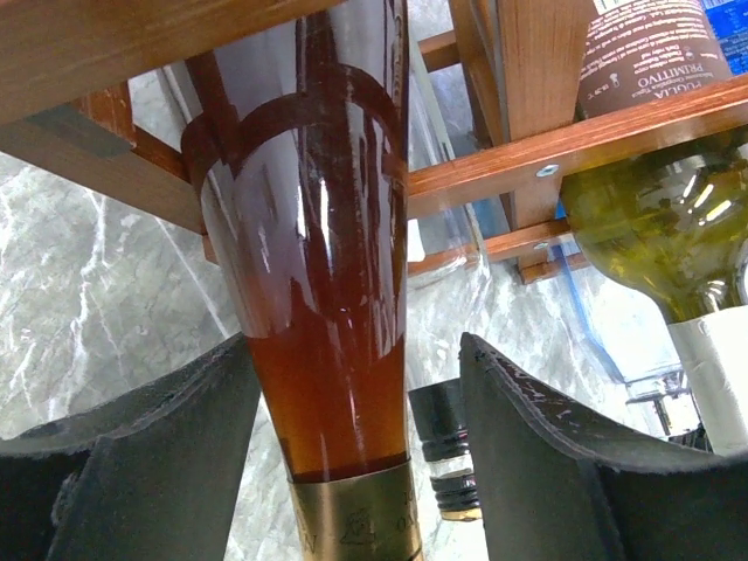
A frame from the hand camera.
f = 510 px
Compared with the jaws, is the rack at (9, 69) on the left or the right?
left
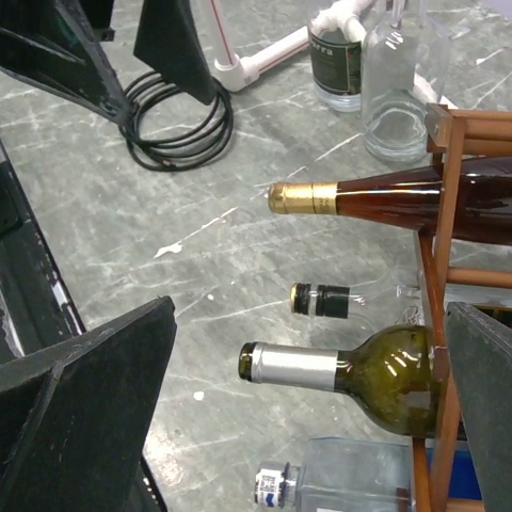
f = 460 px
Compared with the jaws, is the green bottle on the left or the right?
right
